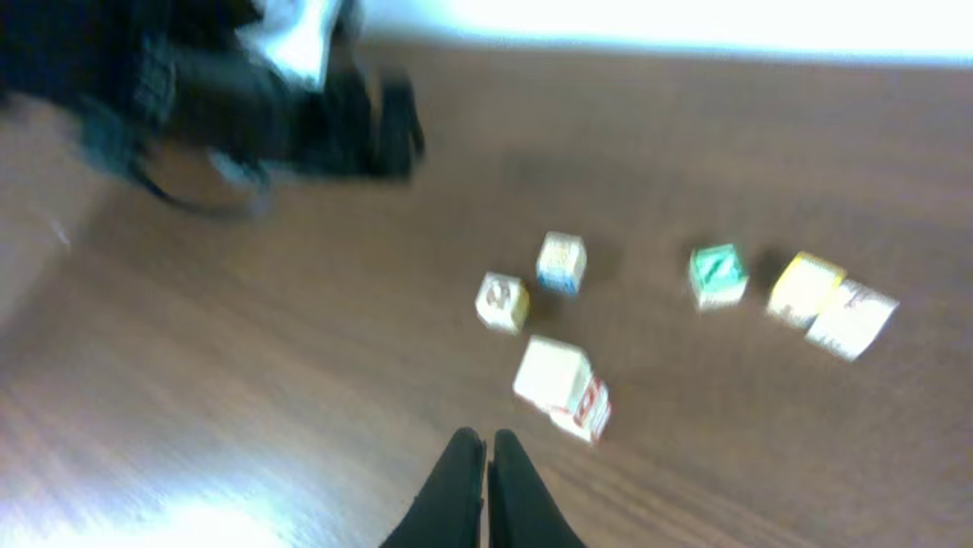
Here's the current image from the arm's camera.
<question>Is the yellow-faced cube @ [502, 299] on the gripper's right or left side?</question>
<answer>right</answer>
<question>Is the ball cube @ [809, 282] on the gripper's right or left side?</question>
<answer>right</answer>
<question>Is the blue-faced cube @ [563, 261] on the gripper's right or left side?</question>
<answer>right</answer>
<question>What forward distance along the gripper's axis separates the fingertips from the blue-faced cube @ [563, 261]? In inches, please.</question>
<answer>11.4 inches</answer>
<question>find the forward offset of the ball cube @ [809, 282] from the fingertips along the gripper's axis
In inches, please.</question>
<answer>8.7 inches</answer>
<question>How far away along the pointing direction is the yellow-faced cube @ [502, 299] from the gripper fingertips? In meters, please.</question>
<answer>0.280 meters</answer>
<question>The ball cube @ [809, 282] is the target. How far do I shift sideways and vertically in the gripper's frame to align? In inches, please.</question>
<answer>8.5 inches right, 2.7 inches down</answer>
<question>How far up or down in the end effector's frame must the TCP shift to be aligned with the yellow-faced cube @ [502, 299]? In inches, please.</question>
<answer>4.4 inches down</answer>
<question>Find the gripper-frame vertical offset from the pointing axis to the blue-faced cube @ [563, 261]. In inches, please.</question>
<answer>3.3 inches down</answer>
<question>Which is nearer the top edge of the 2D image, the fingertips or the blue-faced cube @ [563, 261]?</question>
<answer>the blue-faced cube @ [563, 261]</answer>
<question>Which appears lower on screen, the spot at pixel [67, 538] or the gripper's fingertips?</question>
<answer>the spot at pixel [67, 538]</answer>
